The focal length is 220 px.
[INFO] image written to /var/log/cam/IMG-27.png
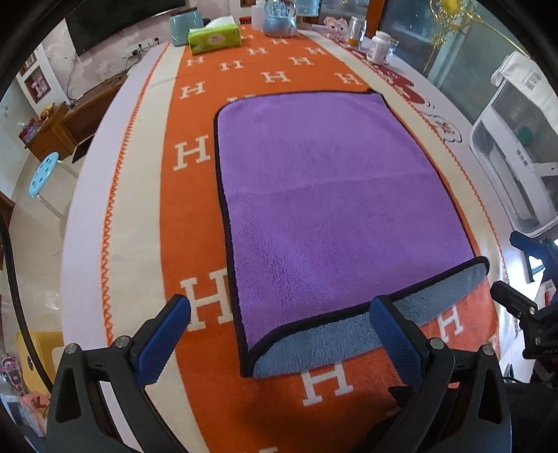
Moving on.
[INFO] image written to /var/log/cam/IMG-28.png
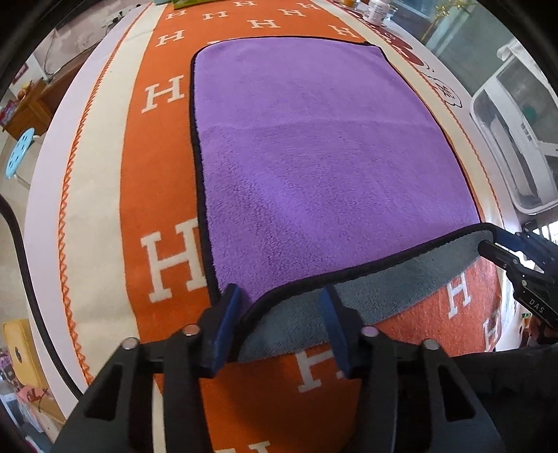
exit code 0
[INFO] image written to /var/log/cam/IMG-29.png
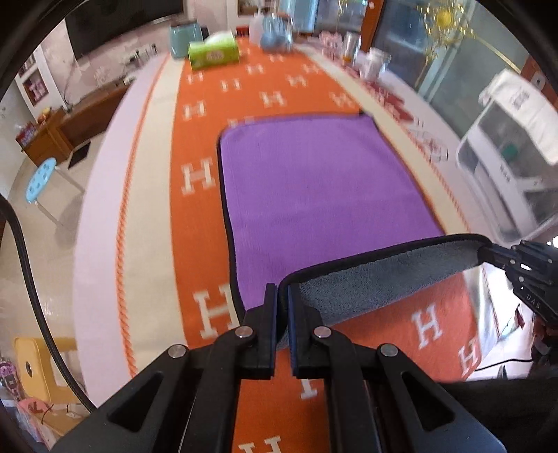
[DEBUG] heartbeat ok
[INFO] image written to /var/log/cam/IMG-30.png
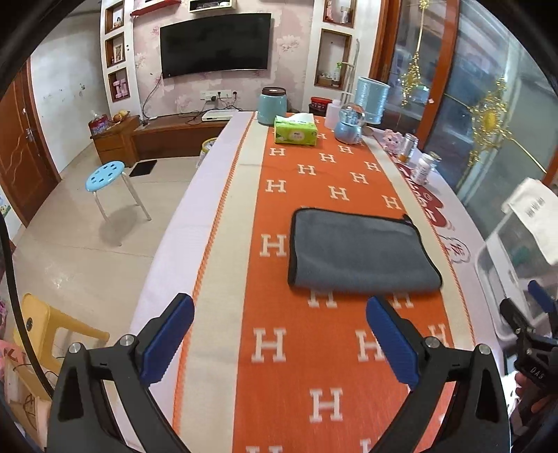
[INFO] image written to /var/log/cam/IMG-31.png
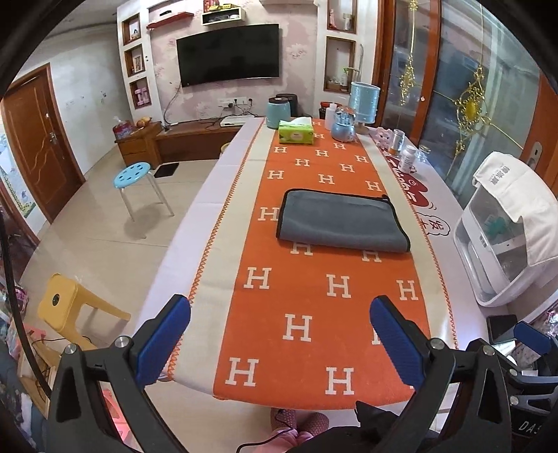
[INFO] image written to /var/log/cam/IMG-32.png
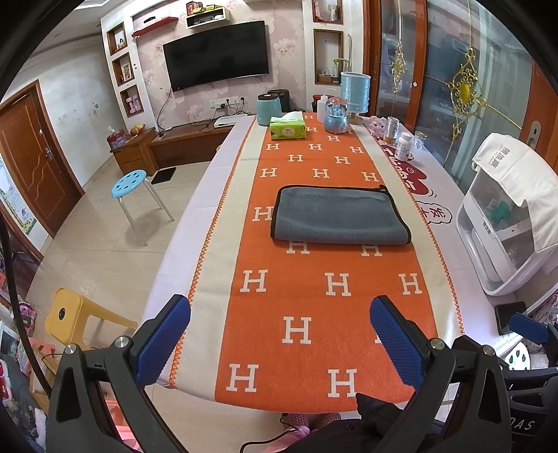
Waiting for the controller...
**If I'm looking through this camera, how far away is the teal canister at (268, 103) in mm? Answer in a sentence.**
Its depth is about 794 millimeters.

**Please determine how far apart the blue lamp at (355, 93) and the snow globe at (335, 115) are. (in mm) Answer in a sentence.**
My estimate is 178 millimeters.

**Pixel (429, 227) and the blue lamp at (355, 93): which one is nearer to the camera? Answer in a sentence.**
Pixel (429, 227) is closest.

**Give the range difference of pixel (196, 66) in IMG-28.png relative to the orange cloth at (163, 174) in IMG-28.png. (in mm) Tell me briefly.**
Around 27 millimeters deeper.

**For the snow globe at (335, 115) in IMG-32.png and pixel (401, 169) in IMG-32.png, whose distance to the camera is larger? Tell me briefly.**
The snow globe at (335, 115) in IMG-32.png.

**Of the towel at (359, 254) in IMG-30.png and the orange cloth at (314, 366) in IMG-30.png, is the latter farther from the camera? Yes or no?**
no

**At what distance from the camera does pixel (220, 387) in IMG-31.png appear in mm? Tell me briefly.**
260 millimeters or so.

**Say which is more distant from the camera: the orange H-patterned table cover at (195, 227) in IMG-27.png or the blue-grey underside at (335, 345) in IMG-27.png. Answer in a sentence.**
The orange H-patterned table cover is further away.

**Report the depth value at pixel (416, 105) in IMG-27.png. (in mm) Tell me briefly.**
321 millimeters from the camera.

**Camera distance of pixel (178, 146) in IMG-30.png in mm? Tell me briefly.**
About 1890 millimeters from the camera.

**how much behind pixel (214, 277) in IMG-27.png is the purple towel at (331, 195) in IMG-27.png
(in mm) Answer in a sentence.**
My estimate is 31 millimeters.

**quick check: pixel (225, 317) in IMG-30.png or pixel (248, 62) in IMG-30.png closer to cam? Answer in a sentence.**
Pretty sure it's pixel (225, 317) in IMG-30.png.

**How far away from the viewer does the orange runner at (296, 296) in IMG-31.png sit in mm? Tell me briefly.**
370 millimeters or so.

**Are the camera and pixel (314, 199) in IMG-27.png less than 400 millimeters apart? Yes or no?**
yes

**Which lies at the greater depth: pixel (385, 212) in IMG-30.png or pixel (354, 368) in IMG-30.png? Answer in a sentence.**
Pixel (385, 212) in IMG-30.png is farther.

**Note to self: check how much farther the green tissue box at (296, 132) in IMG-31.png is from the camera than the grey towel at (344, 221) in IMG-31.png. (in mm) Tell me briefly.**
Looks like 269 millimeters.

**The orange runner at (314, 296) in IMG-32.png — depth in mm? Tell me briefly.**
Somewhere near 358 millimeters.

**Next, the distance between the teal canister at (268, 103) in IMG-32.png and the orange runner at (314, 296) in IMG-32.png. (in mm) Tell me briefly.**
Just about 810 millimeters.

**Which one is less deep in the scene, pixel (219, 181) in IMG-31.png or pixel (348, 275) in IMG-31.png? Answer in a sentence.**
The closer one is pixel (348, 275) in IMG-31.png.

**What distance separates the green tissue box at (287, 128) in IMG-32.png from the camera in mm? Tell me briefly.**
730 millimeters.

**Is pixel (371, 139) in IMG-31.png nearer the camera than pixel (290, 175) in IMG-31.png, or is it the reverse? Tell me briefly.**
pixel (290, 175) in IMG-31.png

